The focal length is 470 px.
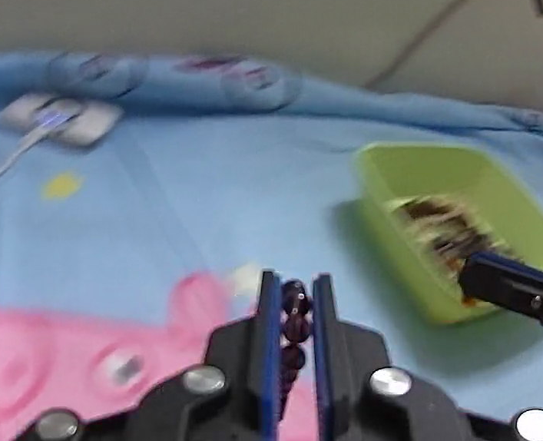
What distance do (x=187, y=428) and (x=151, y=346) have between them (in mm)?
202

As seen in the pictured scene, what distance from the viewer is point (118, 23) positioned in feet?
1.256

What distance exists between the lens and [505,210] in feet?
1.368

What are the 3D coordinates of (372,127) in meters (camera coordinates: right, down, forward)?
(0.108, -0.098, 0.491)

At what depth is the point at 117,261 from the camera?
0.298 metres

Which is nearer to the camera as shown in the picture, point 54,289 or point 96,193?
point 54,289

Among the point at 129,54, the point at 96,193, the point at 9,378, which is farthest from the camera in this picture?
the point at 129,54

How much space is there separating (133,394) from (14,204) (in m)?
0.163

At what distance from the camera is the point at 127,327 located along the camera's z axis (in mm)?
265

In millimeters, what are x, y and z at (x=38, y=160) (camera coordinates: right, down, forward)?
(-184, -44, 341)

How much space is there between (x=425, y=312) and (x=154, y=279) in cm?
19.2

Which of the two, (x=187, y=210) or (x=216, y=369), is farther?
(x=187, y=210)

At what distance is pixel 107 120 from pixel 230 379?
352mm

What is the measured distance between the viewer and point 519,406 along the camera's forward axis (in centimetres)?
28.6

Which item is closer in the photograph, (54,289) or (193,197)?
(54,289)

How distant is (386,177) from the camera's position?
40.8 centimetres

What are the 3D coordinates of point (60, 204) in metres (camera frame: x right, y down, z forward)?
(-0.152, -0.009, 0.318)

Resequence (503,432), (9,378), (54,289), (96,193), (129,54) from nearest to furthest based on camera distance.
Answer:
(503,432) < (9,378) < (54,289) < (96,193) < (129,54)

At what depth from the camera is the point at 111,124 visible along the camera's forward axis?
39.0cm

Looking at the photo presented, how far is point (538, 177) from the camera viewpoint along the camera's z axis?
1.807ft

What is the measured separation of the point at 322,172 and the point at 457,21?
0.876ft

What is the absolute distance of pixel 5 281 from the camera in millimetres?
258

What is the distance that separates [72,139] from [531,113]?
1.992ft
